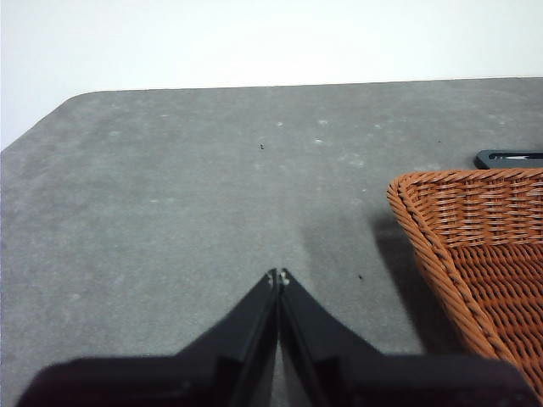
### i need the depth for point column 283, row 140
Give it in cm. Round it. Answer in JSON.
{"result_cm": 53}

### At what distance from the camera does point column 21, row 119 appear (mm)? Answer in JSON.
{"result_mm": 732}

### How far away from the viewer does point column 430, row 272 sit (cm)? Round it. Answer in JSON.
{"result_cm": 22}

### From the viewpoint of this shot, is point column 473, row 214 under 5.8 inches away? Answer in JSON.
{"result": false}

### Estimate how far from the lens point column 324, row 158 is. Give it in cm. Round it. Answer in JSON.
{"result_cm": 48}

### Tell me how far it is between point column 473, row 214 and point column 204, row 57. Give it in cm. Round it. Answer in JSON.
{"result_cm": 56}

